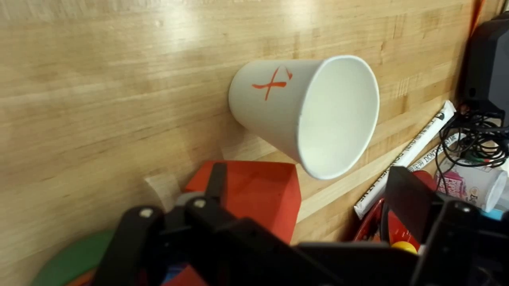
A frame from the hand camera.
Q: How about the white paper cup at (x=304, y=101), does it exceed 2 inches across? Answer yes or no.
A: yes
